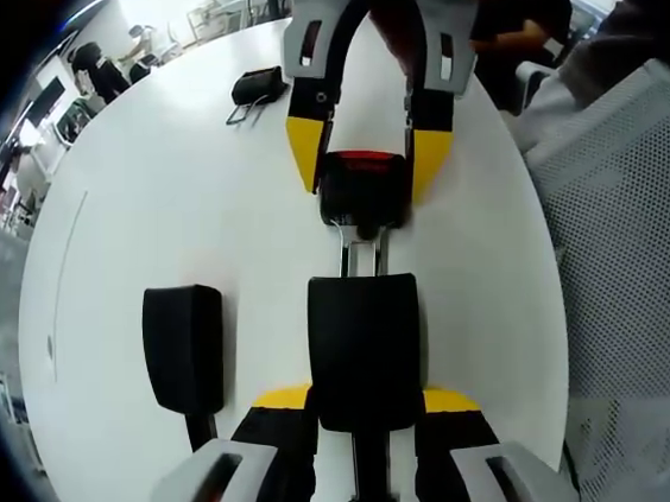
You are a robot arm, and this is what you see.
Say which is nearer to the lens: the spot at pixel x=532, y=385 or the spot at pixel x=282, y=127. -> The spot at pixel x=532, y=385 is nearer the lens.
How far is the spot at pixel x=303, y=178 from me, looking through this camera? Answer in centimeters. No need to be exact. -> The depth is 14 cm.
what depth is the spot at pixel x=545, y=338 at
Answer in centimeters. No need to be exact. -> The camera is 11 cm from the spot at pixel x=545, y=338.
Which object lies further away from the lens, the spot at pixel x=403, y=121 or the spot at pixel x=284, y=275? -> Probably the spot at pixel x=403, y=121.
